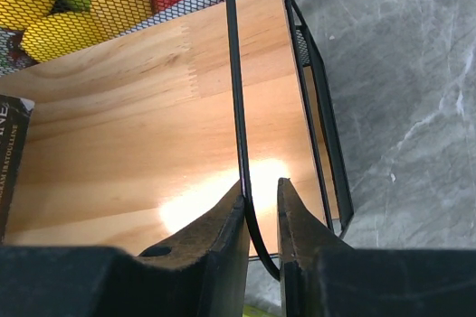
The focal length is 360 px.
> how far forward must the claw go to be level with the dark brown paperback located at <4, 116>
About 78 millimeters.
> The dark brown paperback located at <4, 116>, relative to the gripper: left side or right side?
Left.
